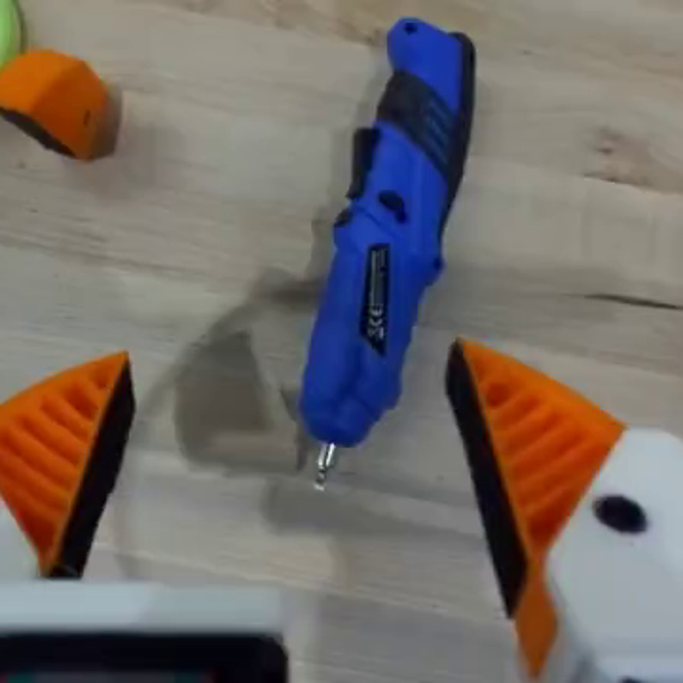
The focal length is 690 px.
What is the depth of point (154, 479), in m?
0.363
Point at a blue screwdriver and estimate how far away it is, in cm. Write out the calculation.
Position in the image: (410, 150)
Edge pixels: (337, 247), (440, 270)
Apparent span = √((440 - 337)² + (270 - 247)²) = 106 px
Real span ≈ 5.1 cm
Distance = focal length · real span / apparent span = 690 · 5.1 / 106 = 33.2 cm
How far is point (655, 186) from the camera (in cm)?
35.9
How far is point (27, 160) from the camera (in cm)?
35.8
